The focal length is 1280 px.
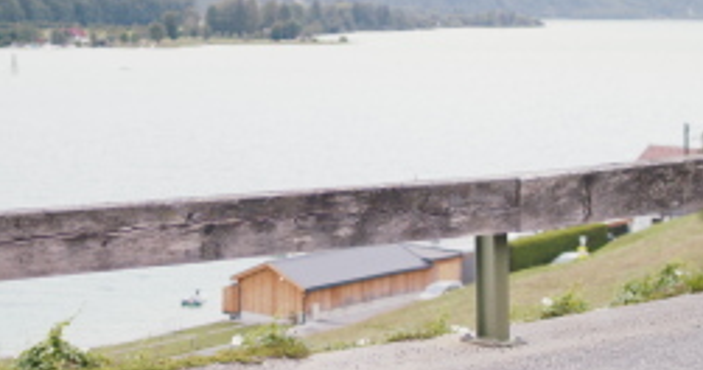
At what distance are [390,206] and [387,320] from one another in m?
33.5

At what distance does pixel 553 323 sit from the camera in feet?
27.7

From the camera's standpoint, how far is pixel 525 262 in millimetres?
54749

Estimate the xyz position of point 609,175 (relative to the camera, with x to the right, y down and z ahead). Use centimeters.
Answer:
(159, -6, 790)

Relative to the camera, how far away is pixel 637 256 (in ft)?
148

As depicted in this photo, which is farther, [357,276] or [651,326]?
[357,276]

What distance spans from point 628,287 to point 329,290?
3953cm

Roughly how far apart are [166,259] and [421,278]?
156 ft

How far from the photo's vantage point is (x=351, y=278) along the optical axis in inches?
2012

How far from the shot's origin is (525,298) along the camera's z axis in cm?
3466

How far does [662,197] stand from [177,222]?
3234 mm

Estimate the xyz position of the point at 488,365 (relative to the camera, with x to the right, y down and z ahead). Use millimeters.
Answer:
(765, 1004, 7232)

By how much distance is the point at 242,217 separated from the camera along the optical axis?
669 cm

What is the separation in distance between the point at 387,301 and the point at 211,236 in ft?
145

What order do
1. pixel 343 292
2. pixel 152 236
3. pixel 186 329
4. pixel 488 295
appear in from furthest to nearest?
pixel 343 292 > pixel 186 329 > pixel 488 295 > pixel 152 236

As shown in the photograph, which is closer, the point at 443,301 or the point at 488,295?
the point at 488,295

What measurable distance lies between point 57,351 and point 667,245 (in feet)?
135

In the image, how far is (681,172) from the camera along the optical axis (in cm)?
818

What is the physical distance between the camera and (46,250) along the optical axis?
6.27 meters

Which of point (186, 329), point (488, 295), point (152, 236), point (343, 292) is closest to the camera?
point (152, 236)

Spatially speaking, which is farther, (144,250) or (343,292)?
(343,292)

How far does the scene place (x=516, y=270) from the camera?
52567 mm

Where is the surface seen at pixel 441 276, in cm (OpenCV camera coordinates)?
(382, 386, 5503)
